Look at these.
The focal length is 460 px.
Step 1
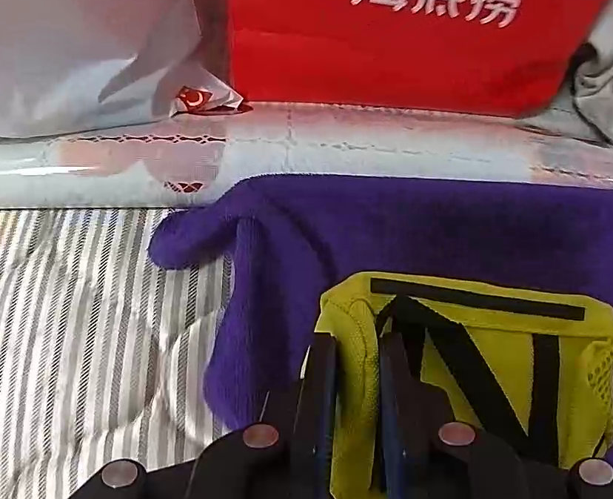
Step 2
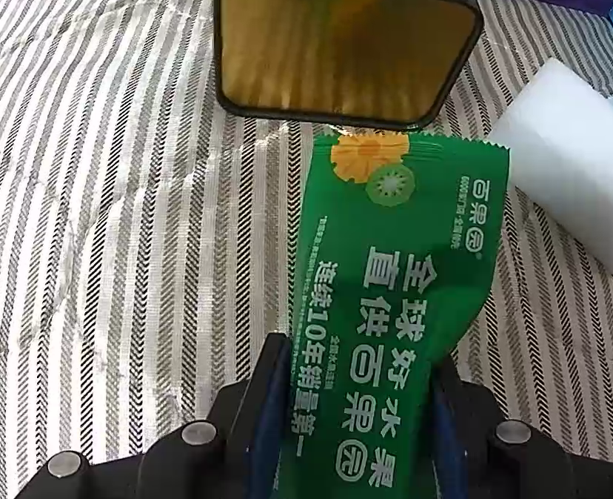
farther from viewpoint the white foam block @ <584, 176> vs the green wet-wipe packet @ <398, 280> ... the white foam block
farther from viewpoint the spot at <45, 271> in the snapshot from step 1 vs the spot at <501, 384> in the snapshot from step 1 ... the spot at <45, 271> in the snapshot from step 1
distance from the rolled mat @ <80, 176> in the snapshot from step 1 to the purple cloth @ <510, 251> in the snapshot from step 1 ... 22.5 cm
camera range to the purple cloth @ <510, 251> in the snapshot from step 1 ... 22.7 cm
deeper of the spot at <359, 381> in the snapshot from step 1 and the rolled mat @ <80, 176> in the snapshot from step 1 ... the rolled mat @ <80, 176> in the snapshot from step 1
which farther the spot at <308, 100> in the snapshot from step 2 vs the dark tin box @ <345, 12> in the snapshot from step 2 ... the spot at <308, 100> in the snapshot from step 2
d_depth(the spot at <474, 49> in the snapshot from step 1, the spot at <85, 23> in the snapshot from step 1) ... 7.2 cm
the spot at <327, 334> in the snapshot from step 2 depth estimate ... 10.1 cm
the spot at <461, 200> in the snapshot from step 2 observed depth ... 9.7 cm
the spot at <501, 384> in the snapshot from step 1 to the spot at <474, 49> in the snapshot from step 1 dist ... 20.4 cm
